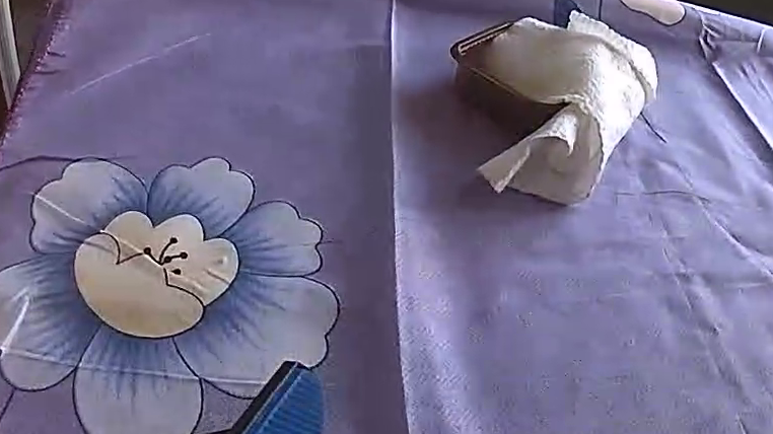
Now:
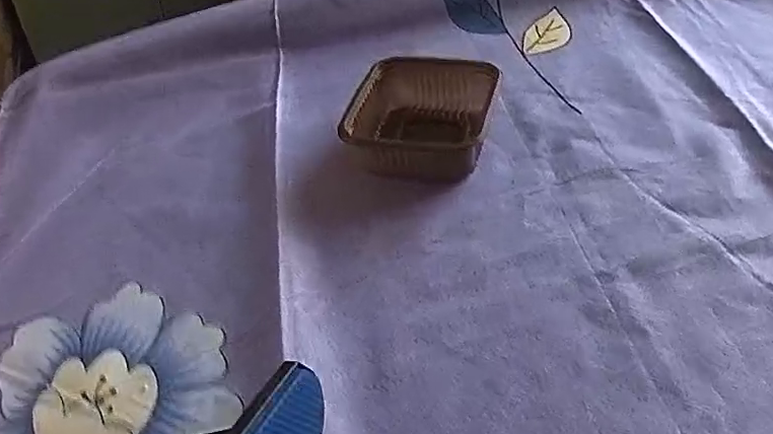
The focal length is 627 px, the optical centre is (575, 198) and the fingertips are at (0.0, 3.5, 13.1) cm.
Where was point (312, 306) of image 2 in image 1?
[421, 232]
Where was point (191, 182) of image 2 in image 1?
[295, 86]
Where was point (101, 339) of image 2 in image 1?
[175, 202]
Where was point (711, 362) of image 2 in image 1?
[764, 368]
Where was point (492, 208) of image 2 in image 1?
[589, 196]
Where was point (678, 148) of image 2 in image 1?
[743, 195]
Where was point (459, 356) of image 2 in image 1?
[555, 311]
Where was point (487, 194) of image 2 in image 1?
[585, 182]
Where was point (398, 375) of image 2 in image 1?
[500, 314]
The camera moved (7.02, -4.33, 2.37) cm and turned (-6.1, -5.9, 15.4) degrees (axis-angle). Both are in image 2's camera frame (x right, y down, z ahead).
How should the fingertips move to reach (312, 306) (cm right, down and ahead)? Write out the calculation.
In image 1: (421, 232)
Lens distortion: too large to triangulate
Depth ≈ 23.5 cm
Right of the camera ≈ -10.6 cm
Down from the camera ≈ 4.4 cm
From the fingertips = (right, down, depth) − fingertips = (-10.6, 4.4, 23.5) − (0.0, 3.5, 13.1) = (-10.6, 0.9, 10.4) cm
Between the fingers? no
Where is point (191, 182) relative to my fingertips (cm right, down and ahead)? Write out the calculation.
In image 1: (295, 86)
Lens distortion: too large to triangulate
Depth ≈ 27.7 cm
Right of the camera ≈ -19.7 cm
Down from the camera ≈ -0.9 cm
From the fingertips = (right, down, depth) − fingertips = (-19.7, -0.9, 27.7) − (0.0, 3.5, 13.1) = (-19.7, -4.4, 14.6) cm
Between the fingers? no
